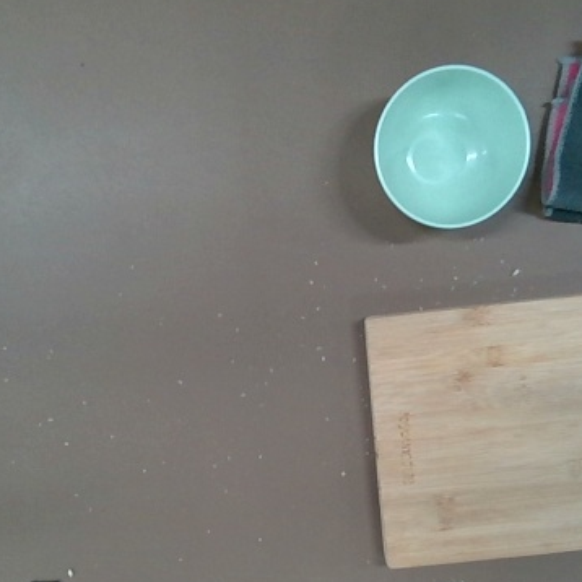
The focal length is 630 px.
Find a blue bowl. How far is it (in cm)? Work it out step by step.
Pixel: (452, 134)
Opposite edges: (451, 65), (451, 228)
Apparent size = 228 - 65 = 163 px
Real size ~ 12.1 cm
Depth = focal length * real size / apparent size = 630 * 12.1 / 163 = 46.8 cm
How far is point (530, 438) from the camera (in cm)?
56.4
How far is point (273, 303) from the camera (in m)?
0.558
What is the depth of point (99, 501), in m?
0.596
